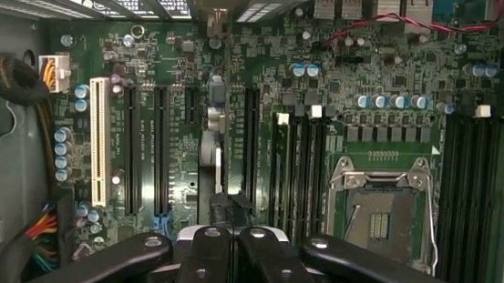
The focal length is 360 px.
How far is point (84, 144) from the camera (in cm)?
24.6
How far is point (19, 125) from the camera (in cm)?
21.0
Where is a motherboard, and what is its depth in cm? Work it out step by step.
Position in the image: (331, 126)
Endpoints: (56, 128), (445, 143)
Apparent span = sqrt((445 - 56)**2 + (143 - 128)**2) = 389 px
Actual span ~ 27.3 cm
Distance = focal length * actual span / apparent span = 360 * 27.3 / 389 = 25.3 cm
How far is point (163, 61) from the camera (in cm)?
24.4
